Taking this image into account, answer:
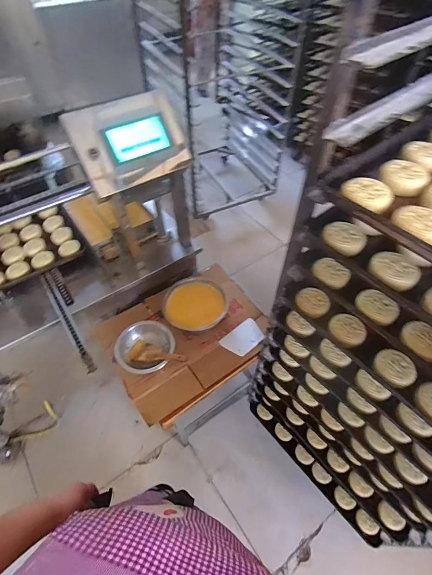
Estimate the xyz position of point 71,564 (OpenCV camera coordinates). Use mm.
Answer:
(-109, 209, 239)

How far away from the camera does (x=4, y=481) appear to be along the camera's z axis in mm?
1339

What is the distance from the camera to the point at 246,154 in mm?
2684

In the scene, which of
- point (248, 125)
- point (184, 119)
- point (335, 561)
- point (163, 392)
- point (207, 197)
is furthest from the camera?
point (248, 125)

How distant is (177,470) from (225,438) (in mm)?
237

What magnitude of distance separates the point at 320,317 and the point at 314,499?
99.7 centimetres

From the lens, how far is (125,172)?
92.1 cm

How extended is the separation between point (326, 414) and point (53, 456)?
118.0 cm

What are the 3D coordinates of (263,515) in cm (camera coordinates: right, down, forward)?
(18.4, 89.4, 123.8)

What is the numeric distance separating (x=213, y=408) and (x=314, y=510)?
55.5 cm

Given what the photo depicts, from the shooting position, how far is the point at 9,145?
5.625 feet

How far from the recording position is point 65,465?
135.5cm

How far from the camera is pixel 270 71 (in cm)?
193.4

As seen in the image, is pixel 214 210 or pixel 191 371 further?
pixel 214 210

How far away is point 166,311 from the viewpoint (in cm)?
113.2

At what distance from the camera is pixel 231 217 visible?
2349 millimetres

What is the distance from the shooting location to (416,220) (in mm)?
441

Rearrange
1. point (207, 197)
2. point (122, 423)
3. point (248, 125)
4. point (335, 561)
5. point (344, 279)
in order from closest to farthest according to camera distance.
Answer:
point (344, 279), point (335, 561), point (122, 423), point (207, 197), point (248, 125)

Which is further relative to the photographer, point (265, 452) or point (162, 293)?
point (265, 452)

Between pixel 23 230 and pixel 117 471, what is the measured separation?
106.1 cm

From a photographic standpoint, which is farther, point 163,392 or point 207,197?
point 207,197

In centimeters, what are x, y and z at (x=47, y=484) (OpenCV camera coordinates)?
(-70.2, 82.6, 132.3)

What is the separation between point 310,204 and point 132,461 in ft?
4.25
